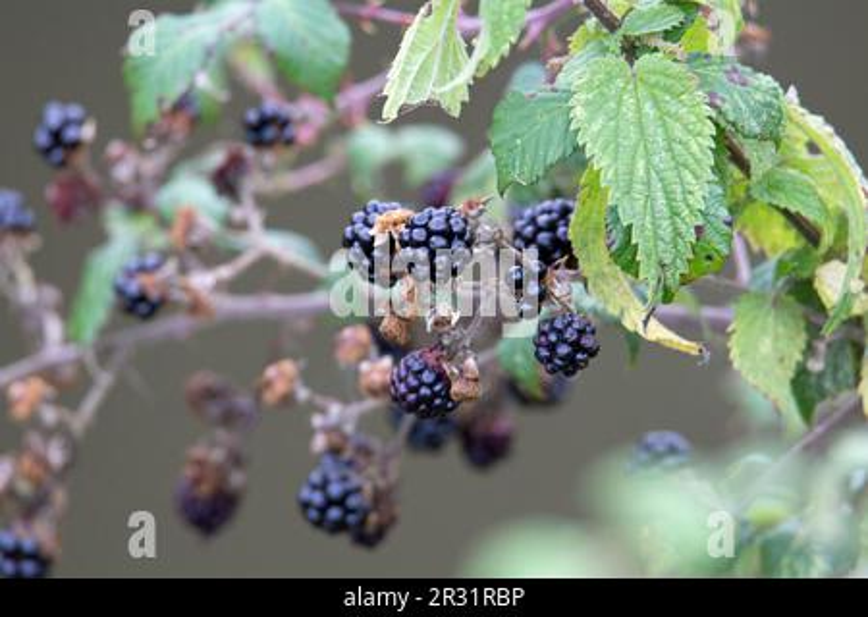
<question>Work out how long the nettle leaf at <649, 155> is. (in cm)</question>
<answer>4.6 cm</answer>
<question>Work out how long the ripe black blackberry at <367, 243> is. (in cm)</question>
<answer>1.7 cm</answer>
<question>From this photo, how wide is the blackberry at <334, 496>? (in cm)</question>
<answer>1.7 cm</answer>
<question>Ranking the blackberry at <334, 496> and the ripe black blackberry at <367, 243> by distance from the camera, which comes out farther?</question>
<answer>The blackberry</answer>
